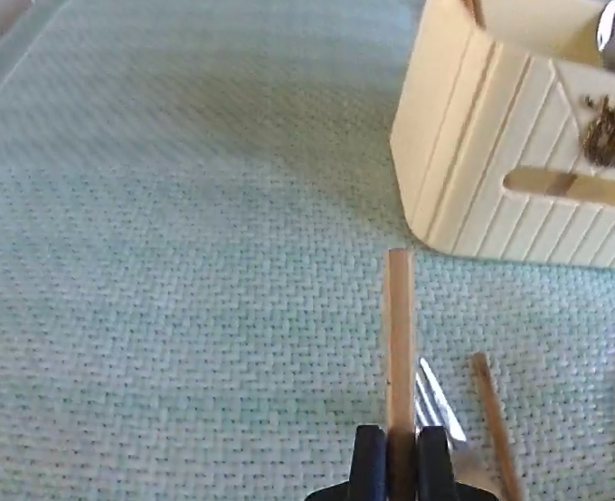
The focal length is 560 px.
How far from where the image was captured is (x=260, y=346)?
247 millimetres

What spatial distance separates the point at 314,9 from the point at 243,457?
44.5 cm

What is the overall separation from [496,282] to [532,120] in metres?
0.10

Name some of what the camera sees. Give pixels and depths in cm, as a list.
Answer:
- teal woven mat (84, 291): 25.8 cm
- cream utensil holder (545, 173): 25.4 cm
- wooden chopstick (398, 336): 14.0 cm

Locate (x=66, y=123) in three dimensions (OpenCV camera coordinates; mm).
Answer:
(-166, -88, 351)

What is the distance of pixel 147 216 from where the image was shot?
0.30m

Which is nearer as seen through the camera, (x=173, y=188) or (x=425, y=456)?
(x=425, y=456)

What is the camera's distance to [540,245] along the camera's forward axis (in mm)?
289

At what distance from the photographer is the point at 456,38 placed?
245 mm

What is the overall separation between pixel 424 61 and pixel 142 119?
0.616 feet

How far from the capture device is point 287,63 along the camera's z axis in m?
0.43

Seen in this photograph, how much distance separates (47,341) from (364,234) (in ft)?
0.57

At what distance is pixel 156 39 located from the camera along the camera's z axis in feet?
1.47

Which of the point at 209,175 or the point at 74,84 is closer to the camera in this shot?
the point at 209,175

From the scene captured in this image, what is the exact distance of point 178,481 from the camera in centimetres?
20.0

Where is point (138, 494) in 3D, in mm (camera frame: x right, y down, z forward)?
(-68, 91, 194)

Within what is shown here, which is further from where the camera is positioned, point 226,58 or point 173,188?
point 226,58

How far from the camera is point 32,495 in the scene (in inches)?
7.33
